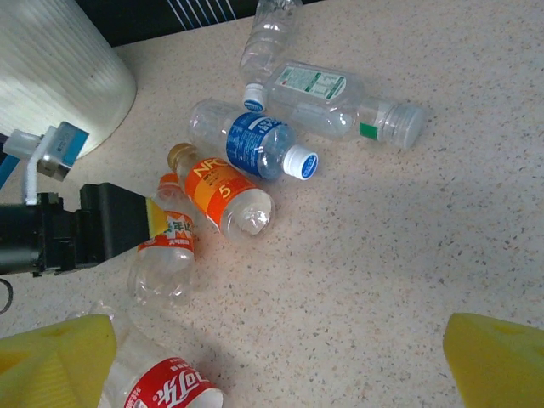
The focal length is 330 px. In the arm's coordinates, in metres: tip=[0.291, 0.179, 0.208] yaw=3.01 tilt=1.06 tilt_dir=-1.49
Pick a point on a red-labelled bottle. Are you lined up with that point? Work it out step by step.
Red-labelled bottle: at (162, 387)
Going straight down, the gripper lands at: (370, 382)
Offset right in the picture ≈ -0.143 m
Offset up in the picture ≈ -0.003 m
Picture right, in the arm's axes = (cos(yaw), sin(yaw)) = (cos(3.01), sin(3.01)) = (-0.991, 0.131)
Picture up, in the arm's axes = (-sin(yaw), cos(yaw)) = (-0.131, -0.991)
Move = offset right × picture right + offset up × picture up = -0.143 × (-0.991, 0.131) + (-0.003) × (-0.131, -0.991) = (0.142, -0.016) m
New position = tip + move = (0.291, 0.179) + (0.142, -0.016) = (0.433, 0.163) m
Distance to move = √(0.142² + (-0.016)²) = 0.143 m
Lined up (within 0.02 m)? 0.143 ≥ 0.02, so no
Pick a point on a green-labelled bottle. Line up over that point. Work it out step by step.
Green-labelled bottle: at (327, 98)
Going straight down, the gripper lands at: (370, 382)
Offset right in the picture ≈ 0.005 m (measured in the arm's xy plane; from this camera angle, the point appears left of the landing spot)
Offset up in the picture ≈ 0.241 m
Picture right, in the arm's axes = (cos(yaw), sin(yaw)) = (cos(3.01), sin(3.01)) = (-0.991, 0.131)
Picture up, in the arm's axes = (-sin(yaw), cos(yaw)) = (-0.131, -0.991)
Move = offset right × picture right + offset up × picture up = 0.005 × (-0.991, 0.131) + 0.241 × (-0.131, -0.991) = (-0.037, -0.238) m
New position = tip + move = (0.291, 0.179) + (-0.037, -0.238) = (0.254, -0.059) m
Distance to move = √((-0.037)² + (-0.238)²) = 0.241 m
Lined up to begin with (within 0.02 m)? 0.241 ≥ 0.02, so no
